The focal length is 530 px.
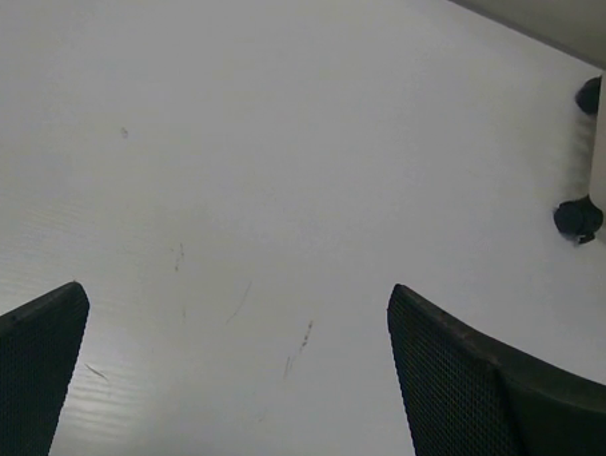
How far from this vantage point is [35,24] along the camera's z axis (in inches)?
14.72

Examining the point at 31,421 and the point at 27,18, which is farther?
the point at 27,18

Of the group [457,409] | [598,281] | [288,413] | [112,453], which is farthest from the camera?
[598,281]

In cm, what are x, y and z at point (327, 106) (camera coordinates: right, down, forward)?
(2.0, -10.6, 46.3)

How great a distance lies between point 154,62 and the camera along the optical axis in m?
0.405

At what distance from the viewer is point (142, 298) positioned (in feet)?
1.107

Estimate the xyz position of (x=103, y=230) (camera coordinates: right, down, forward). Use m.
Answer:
(-0.135, 0.002, 0.342)

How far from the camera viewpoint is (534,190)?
53.5 cm

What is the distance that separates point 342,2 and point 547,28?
28.1cm

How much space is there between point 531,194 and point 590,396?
0.494 m

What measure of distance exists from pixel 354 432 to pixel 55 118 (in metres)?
0.304

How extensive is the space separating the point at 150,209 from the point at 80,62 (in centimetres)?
12.6

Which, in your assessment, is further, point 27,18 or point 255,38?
point 255,38

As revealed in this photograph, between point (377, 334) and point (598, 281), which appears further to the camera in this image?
point (598, 281)

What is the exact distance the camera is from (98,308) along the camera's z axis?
0.324m

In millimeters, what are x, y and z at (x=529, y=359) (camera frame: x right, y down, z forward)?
(39, 22, 93)

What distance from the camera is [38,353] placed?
11.2 cm

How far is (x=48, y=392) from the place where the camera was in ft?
0.385

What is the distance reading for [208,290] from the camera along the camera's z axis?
1.178 ft

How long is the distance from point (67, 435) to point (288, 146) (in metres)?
0.264

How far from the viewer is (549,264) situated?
50.8cm

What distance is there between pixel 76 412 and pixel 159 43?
0.928 ft

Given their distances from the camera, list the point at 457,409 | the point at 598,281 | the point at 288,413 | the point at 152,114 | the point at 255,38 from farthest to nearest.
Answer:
the point at 598,281 > the point at 255,38 > the point at 152,114 > the point at 288,413 > the point at 457,409
